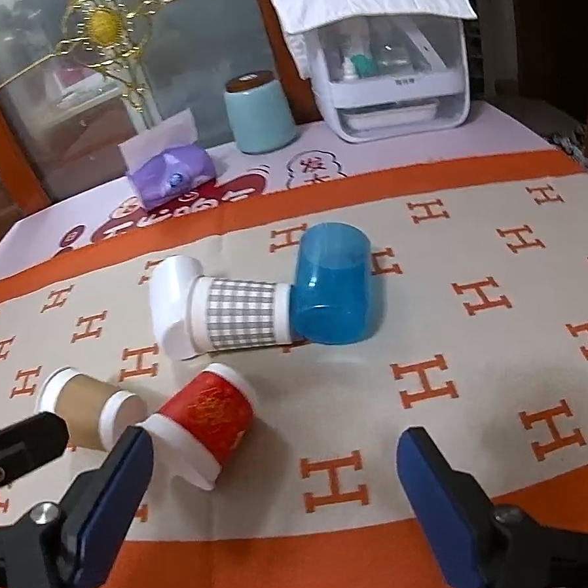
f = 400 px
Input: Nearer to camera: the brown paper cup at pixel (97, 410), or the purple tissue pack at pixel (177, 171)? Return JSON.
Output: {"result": "brown paper cup"}
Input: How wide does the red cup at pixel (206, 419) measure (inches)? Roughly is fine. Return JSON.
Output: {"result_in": 2}
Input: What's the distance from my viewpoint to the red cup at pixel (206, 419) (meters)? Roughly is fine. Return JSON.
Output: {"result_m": 0.27}
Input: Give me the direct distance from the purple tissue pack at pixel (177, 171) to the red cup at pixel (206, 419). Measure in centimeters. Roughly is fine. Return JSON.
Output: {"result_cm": 47}
